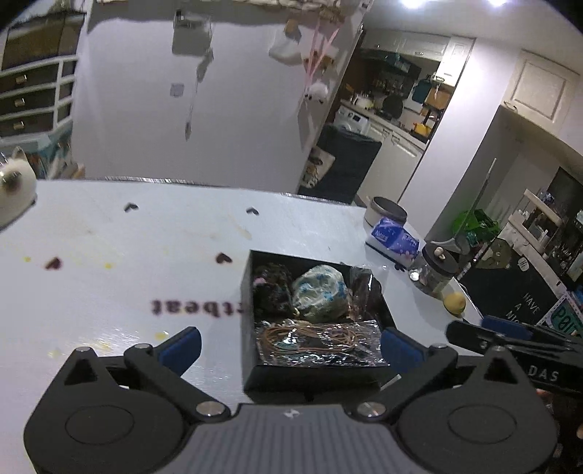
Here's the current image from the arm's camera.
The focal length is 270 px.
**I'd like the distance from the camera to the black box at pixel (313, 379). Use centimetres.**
About 29 cm.

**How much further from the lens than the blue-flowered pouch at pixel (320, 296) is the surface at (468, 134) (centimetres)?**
About 102 cm.

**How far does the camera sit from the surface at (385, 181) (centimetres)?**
About 224 cm.

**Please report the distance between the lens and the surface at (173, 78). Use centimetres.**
About 82 cm.

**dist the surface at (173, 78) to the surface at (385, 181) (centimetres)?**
About 194 cm.

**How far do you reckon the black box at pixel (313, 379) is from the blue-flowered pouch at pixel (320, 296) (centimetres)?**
About 13 cm.

